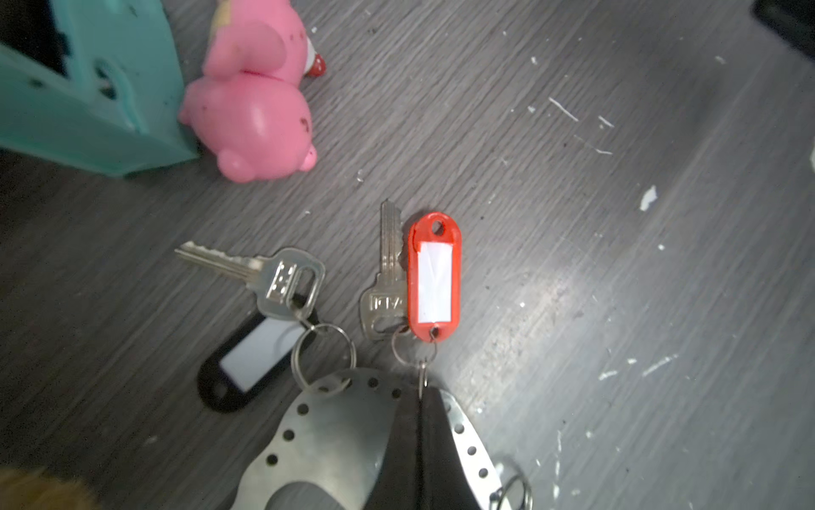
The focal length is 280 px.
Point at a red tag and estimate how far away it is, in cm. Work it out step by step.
Pixel: (434, 238)
Opposite edges: (407, 277), (460, 277)
Span in pixels = 460 − 407 = 53 px
Real span ≈ 2.2 cm
Distance = focal length × real span ÷ span in pixels = 280 × 2.2 ÷ 53 = 11.6 cm
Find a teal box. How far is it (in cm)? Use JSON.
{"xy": [89, 101], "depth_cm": 6.8}
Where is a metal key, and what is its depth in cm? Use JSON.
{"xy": [383, 301], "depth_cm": 11.6}
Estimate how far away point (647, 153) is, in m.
0.14
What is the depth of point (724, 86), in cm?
14.5
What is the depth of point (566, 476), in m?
0.12
